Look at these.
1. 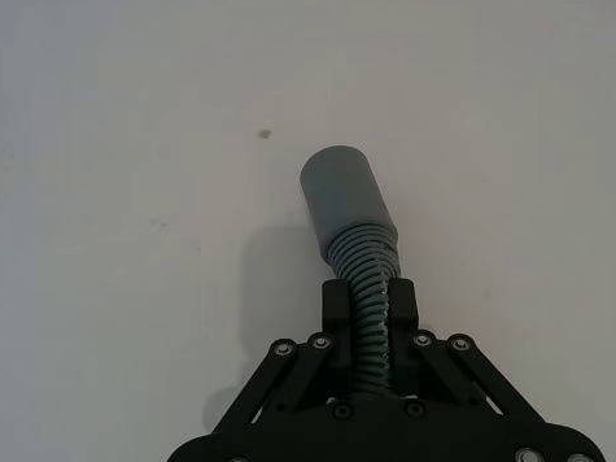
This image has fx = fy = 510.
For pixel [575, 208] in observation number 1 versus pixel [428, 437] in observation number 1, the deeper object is pixel [575, 208] in observation number 1.
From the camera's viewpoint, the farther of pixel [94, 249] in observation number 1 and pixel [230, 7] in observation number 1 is pixel [230, 7] in observation number 1.
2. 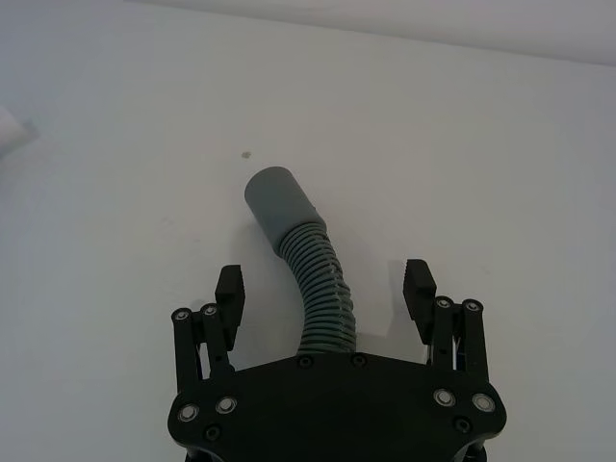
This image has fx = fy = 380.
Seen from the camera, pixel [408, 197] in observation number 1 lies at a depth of 19.6 cm.
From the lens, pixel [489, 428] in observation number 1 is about 10.9 cm away.
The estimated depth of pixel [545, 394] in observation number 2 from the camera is 14.9 cm.
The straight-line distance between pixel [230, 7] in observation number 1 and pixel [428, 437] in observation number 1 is 24.2 cm.
